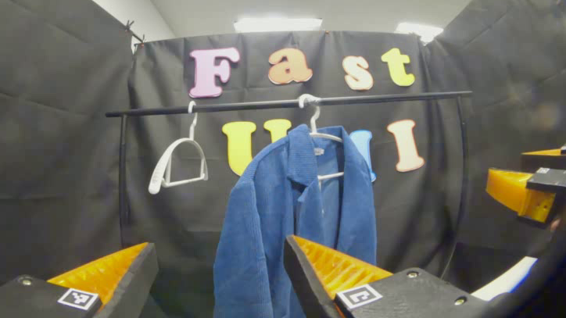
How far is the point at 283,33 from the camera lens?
4.397 ft

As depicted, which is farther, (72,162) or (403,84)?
(403,84)

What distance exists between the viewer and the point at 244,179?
409 millimetres

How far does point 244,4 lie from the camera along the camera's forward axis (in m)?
2.589

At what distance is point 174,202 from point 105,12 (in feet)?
4.299

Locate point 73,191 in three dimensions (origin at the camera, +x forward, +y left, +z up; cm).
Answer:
(74.6, 81.9, -20.2)

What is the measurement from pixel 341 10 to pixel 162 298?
3.612 meters

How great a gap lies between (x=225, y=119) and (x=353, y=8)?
2.663 metres

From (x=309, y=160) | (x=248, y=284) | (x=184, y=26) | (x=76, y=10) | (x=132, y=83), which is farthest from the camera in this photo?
(x=184, y=26)

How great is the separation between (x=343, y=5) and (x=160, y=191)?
3076 mm

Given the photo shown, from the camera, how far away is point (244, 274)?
36.8 cm

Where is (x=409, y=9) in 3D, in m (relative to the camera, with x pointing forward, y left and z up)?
(2.390, -1.815, 1.971)

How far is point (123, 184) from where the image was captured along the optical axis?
54.3cm

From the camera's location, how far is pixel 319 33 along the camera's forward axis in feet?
4.349

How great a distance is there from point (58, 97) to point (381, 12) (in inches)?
136.92

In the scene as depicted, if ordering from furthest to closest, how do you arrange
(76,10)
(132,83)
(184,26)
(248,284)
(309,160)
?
(184,26)
(132,83)
(76,10)
(309,160)
(248,284)

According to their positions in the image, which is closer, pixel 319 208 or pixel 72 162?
pixel 319 208

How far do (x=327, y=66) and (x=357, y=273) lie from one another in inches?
53.08

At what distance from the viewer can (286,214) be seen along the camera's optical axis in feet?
1.453

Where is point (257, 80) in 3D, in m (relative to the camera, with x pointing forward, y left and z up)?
(1.301, 0.129, 0.488)

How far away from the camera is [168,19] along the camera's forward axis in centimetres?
261.7

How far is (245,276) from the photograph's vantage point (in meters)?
0.368

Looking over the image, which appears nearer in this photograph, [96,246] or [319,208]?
[319,208]
